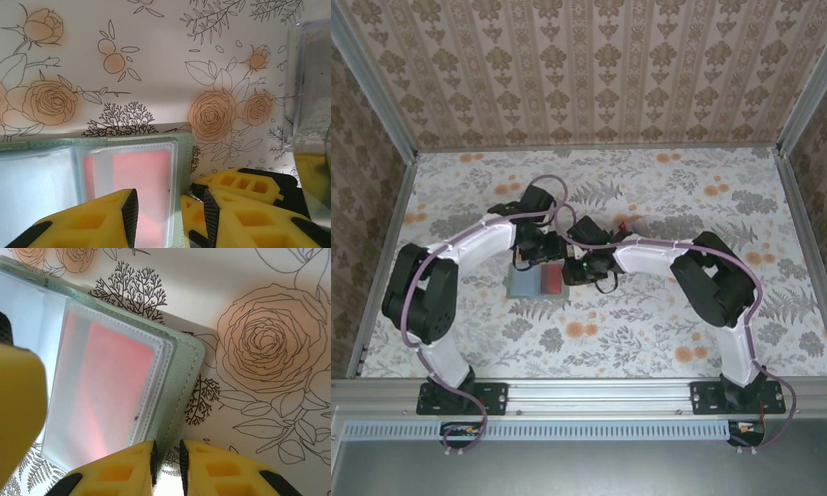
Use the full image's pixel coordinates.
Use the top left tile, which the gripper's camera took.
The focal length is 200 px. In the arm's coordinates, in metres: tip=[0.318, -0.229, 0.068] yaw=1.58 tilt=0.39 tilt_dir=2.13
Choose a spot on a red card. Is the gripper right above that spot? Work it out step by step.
Red card: pixel (142, 171)
Going straight down, the gripper lands at: (148, 160)
Error right in the picture ≈ -0.004 m
Error up in the picture ≈ -0.006 m
Picture right, in the arm's axes = (cos(yaw), sin(yaw)) = (cos(1.58), sin(1.58)) = (-0.009, 1.000)
Picture up, in the arm's axes = (-sin(yaw), cos(yaw)) = (-1.000, -0.009)
Move = error right × picture right + error up × picture up = -0.004 × (-0.009, 1.000) + (-0.006) × (-1.000, -0.009) = (0.006, -0.004) m
Goal = tip + move = (0.318, -0.229) + (0.006, -0.004) = (0.324, -0.233) m
Distance to move = √(0.006² + (-0.004)²) = 0.007 m
Lined up (within 0.02 m)? 0.007 < 0.02, so yes
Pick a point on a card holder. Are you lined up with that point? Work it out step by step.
Card holder: pixel (103, 140)
Going straight down, the gripper lands at: (148, 160)
Error right in the picture ≈ -0.027 m
Error up in the picture ≈ 0.015 m
Picture right, in the arm's axes = (cos(yaw), sin(yaw)) = (cos(1.58), sin(1.58)) = (-0.009, 1.000)
Picture up, in the arm's axes = (-sin(yaw), cos(yaw)) = (-1.000, -0.009)
Move = error right × picture right + error up × picture up = -0.027 × (-0.009, 1.000) + 0.015 × (-1.000, -0.009) = (-0.015, -0.027) m
Goal = tip + move = (0.318, -0.229) + (-0.015, -0.027) = (0.303, -0.256) m
Distance to move = √((-0.015)² + (-0.027)²) = 0.031 m
Lined up (within 0.02 m)? 0.031 ≥ 0.02, so no
